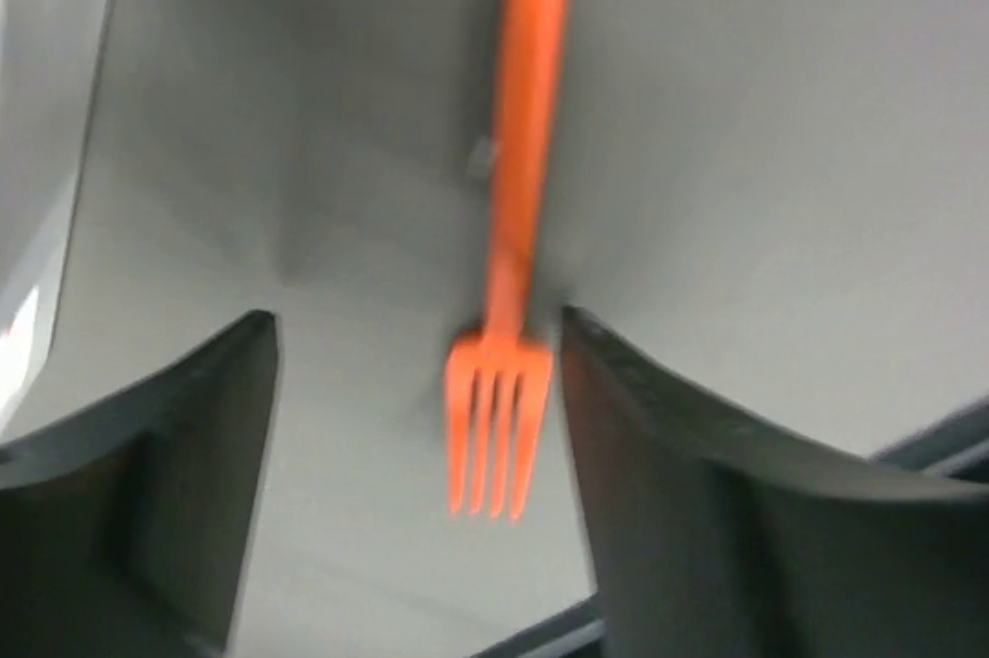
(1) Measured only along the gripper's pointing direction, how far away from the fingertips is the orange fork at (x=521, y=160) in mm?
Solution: 10 millimeters
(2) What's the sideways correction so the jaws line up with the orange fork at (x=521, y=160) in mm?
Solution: 18 millimeters to the right
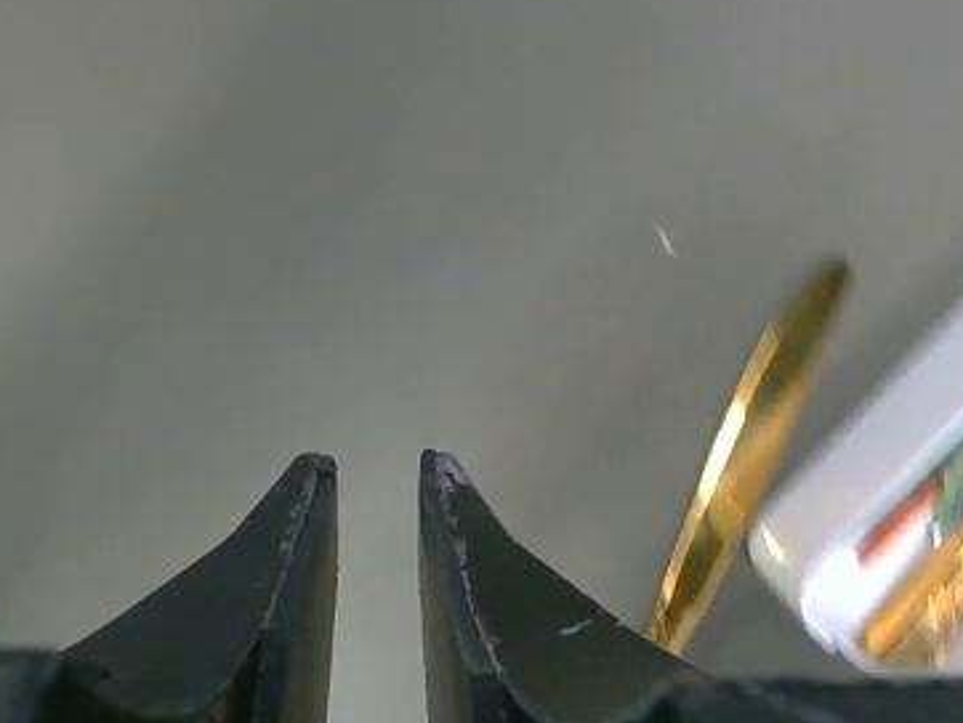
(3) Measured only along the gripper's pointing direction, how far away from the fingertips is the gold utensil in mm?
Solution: 103 millimeters
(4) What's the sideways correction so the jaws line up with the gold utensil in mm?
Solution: 119 millimeters to the right
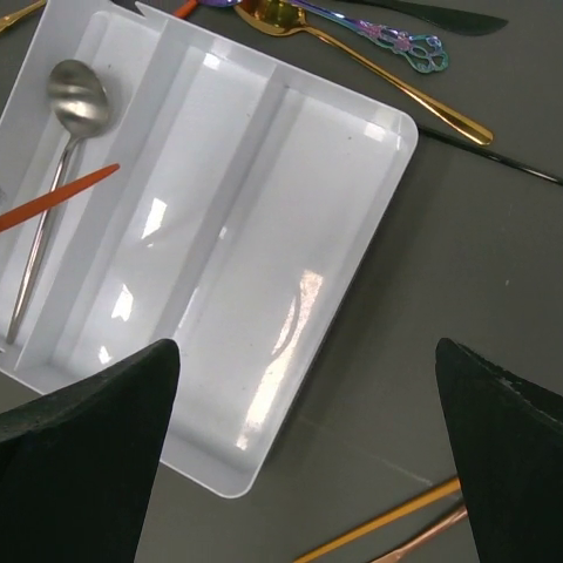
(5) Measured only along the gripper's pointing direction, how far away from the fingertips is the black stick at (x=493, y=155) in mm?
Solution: 181 millimeters
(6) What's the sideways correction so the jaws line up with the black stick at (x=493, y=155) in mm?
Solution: 121 millimeters to the right
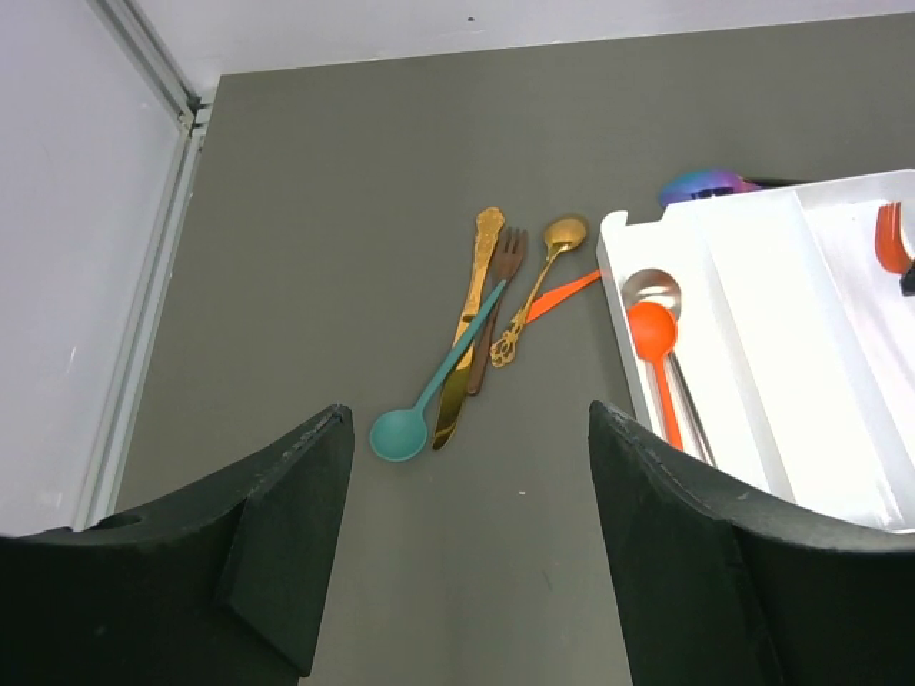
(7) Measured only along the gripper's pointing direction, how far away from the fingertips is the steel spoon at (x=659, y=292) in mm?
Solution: 228 millimeters
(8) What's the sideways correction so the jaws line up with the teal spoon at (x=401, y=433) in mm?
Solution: 51 millimeters to the left
